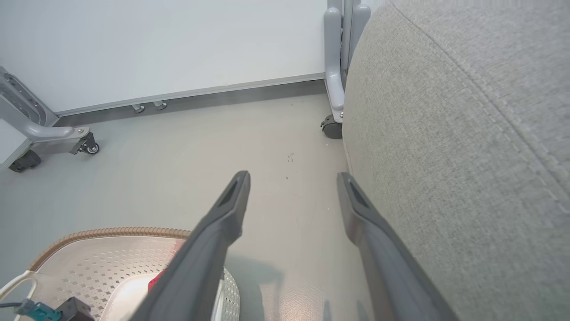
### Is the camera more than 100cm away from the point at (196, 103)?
No

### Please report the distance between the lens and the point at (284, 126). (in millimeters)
I'd estimate 620mm.

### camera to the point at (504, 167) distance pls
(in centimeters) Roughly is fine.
Roughly 10cm.

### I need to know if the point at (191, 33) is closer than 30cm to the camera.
No

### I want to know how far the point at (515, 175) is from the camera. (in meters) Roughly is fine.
I'd estimate 0.10m.

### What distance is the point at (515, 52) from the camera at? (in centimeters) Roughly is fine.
It's 12cm away.

